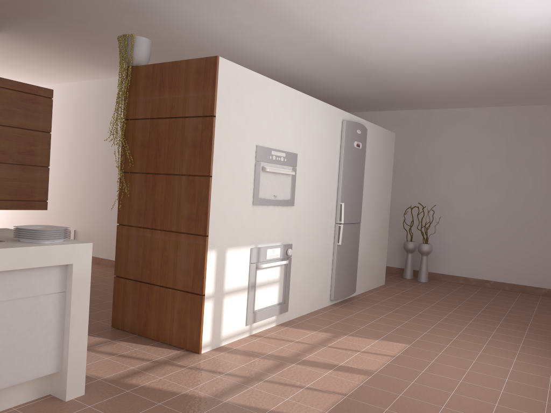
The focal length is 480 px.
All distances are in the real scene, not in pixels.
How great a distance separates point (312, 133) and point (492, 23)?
1654 millimetres

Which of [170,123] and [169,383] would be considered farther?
[170,123]

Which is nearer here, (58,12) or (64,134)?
(58,12)

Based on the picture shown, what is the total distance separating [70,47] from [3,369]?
3803mm

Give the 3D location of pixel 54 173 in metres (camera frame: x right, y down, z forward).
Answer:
(-3.24, -0.48, 6.97)

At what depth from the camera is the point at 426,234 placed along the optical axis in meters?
6.72

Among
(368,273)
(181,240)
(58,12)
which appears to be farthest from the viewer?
(368,273)

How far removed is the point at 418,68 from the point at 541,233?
3.01 metres

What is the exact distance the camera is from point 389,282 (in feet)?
21.3

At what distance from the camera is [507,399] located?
2781 mm

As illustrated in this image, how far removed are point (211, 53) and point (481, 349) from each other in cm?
369

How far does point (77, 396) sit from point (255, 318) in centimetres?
153

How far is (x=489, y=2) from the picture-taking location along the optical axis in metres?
3.24

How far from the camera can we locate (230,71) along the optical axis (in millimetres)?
3281

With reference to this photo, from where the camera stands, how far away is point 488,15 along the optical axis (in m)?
3.45

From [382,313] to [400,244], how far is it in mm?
2764

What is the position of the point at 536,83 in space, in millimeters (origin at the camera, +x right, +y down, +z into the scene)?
(2847, -1349, 5212)

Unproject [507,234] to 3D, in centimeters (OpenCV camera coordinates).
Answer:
(315, 38, 649)

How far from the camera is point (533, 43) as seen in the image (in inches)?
157

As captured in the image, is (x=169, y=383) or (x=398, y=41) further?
(x=398, y=41)

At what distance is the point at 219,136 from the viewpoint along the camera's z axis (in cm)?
323

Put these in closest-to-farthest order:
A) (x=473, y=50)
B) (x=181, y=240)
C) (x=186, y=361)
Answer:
(x=186, y=361), (x=181, y=240), (x=473, y=50)

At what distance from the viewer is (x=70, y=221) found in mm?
6757
